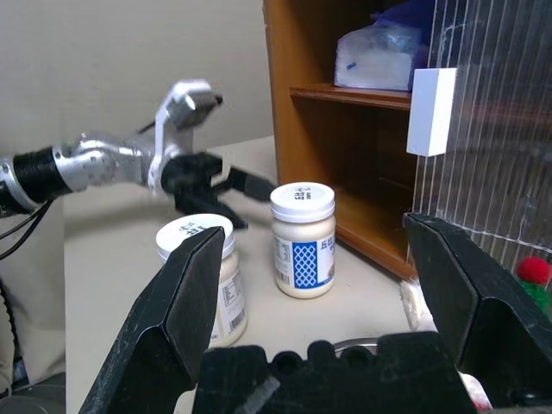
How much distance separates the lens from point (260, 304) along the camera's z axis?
282mm

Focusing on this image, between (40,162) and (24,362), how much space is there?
3.493 ft

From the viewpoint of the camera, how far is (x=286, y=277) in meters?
0.287

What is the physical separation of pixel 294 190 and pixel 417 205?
100 mm

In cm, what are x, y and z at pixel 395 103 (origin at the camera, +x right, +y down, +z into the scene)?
(9.6, -8.0, 26.4)

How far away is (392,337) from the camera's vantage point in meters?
0.063

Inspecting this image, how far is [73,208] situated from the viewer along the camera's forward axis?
0.463 m

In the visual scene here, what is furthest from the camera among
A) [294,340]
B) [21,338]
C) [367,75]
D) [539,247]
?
[21,338]

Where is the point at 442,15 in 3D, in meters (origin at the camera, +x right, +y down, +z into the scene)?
(0.110, -0.124, 0.219)

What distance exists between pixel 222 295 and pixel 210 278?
15.0 cm

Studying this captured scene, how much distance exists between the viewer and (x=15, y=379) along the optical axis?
1034 mm

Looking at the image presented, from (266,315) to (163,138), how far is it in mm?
201

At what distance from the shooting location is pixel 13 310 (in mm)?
1012

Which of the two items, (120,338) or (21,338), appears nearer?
(120,338)

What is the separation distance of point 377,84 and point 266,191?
148mm

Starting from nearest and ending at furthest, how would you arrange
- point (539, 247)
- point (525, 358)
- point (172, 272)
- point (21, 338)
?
point (525, 358) < point (172, 272) < point (539, 247) < point (21, 338)

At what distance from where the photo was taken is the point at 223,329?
24.2cm

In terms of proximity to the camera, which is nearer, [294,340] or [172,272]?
[172,272]

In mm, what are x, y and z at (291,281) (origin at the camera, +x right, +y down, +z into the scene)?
(16, 63, 286)

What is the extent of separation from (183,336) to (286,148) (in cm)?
37.0

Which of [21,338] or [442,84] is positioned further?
[21,338]

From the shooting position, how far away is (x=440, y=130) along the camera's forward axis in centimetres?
22.7

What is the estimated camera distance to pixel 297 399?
56 mm
